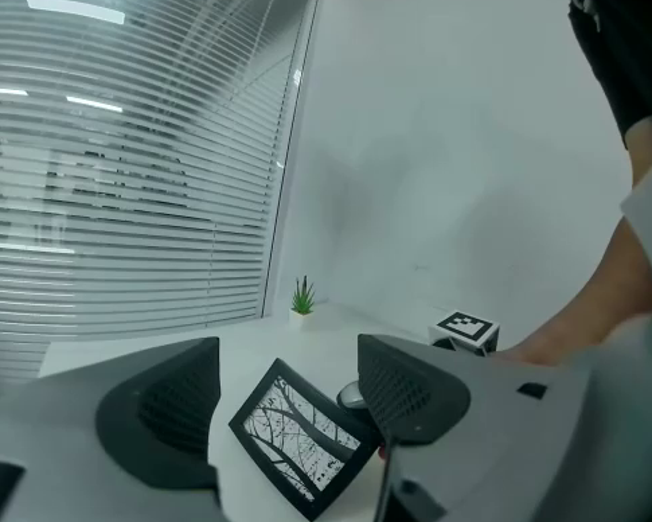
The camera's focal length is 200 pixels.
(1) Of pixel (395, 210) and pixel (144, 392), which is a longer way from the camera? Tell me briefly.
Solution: Farther: pixel (395, 210)
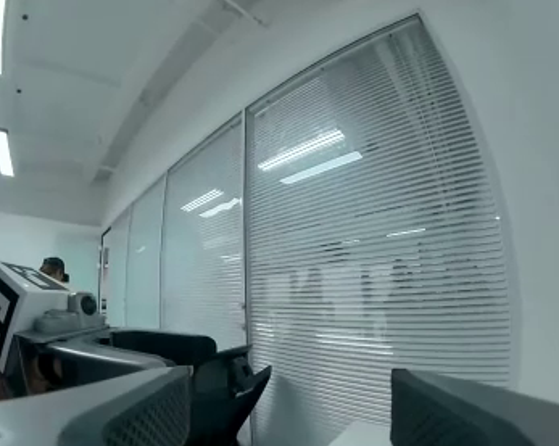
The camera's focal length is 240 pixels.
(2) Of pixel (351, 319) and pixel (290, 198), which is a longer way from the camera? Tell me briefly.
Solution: Farther: pixel (290, 198)
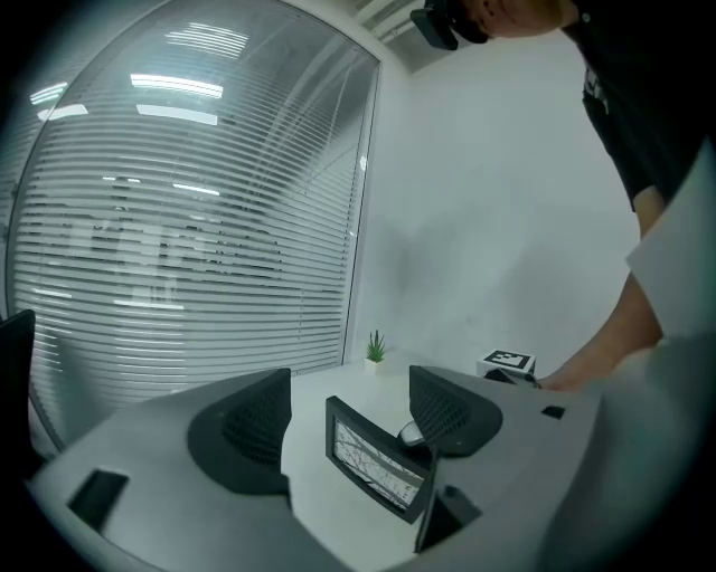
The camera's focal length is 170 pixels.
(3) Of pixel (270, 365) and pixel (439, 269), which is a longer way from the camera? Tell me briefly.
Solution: Farther: pixel (439, 269)
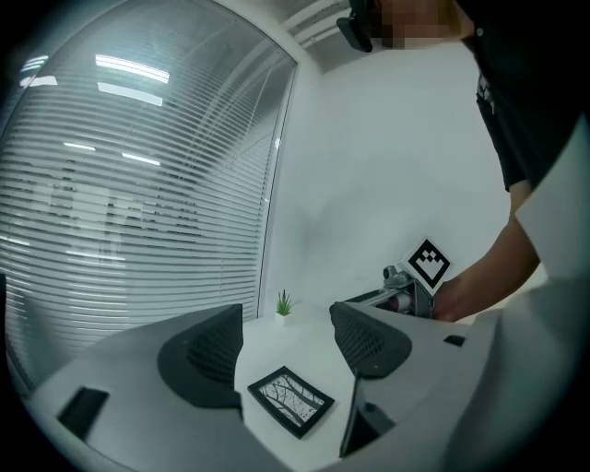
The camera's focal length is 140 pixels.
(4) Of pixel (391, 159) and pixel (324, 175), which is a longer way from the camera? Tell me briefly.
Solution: Farther: pixel (324, 175)
